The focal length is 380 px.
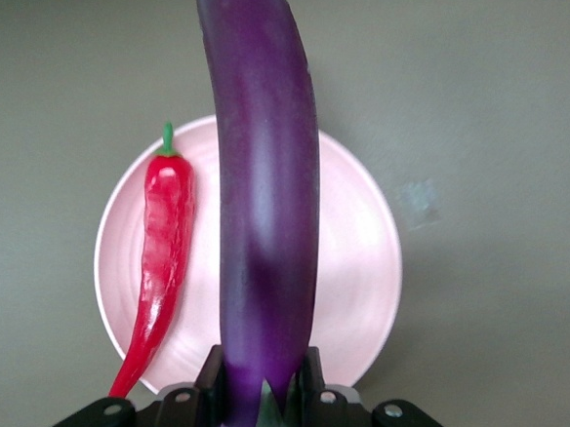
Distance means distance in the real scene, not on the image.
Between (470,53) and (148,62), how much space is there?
0.223 m

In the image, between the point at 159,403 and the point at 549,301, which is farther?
the point at 549,301

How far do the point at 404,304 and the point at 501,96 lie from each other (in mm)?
150

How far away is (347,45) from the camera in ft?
0.850

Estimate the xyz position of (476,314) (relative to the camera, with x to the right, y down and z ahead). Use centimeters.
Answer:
(12.5, 6.6, 24.1)

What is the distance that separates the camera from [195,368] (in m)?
0.258

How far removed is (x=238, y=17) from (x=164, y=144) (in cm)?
14.9

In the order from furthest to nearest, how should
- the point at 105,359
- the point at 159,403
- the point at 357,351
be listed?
the point at 105,359
the point at 357,351
the point at 159,403

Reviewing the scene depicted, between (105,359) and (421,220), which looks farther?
(105,359)

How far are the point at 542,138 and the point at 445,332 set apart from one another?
0.139 meters

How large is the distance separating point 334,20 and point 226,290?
0.706 feet

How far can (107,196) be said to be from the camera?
279 millimetres

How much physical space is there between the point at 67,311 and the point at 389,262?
23.6cm

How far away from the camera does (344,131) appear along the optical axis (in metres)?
0.257

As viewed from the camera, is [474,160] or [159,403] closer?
[159,403]

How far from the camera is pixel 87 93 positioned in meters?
0.284

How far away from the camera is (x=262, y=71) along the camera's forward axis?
10.9 centimetres

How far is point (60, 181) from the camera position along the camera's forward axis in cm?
28.4

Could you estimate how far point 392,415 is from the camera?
104 millimetres

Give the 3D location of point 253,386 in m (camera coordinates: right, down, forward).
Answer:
(-0.011, 0.057, 0.123)

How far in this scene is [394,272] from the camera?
0.226m

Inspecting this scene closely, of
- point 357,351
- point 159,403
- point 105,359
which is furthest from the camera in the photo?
point 105,359

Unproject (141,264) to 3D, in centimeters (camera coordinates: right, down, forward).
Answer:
(-9.5, 3.4, 24.9)
